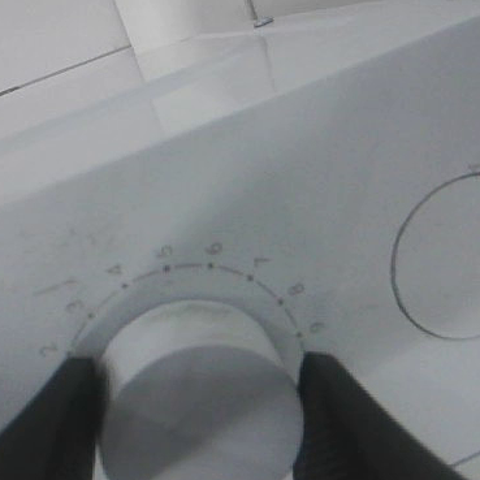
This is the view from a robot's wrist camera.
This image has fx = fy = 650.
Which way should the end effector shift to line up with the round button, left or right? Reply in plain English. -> Hmm, right.
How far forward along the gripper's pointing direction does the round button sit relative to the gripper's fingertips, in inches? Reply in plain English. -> It's 0.8 inches.
